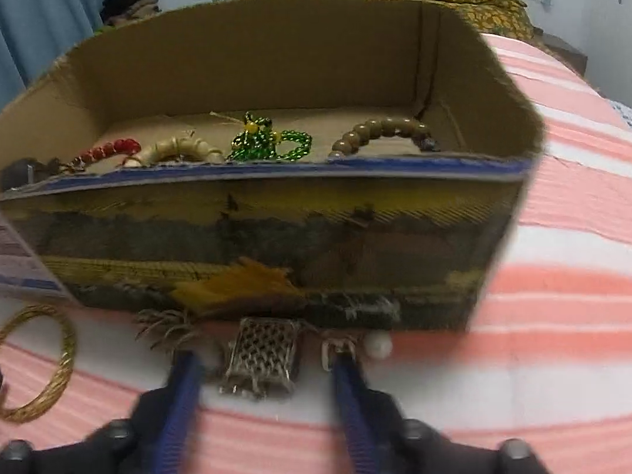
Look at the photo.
Input: If a lidar swept both from the same distance, which of the box at (387, 235) or the silver lattice pendant at (263, 362) would it hit with more beams?
Output: The box.
Input: With only a small cloth at hand, which would be easier to cover completely, the box at (387, 235) or the silver lattice pendant at (263, 362)?
Output: The silver lattice pendant.
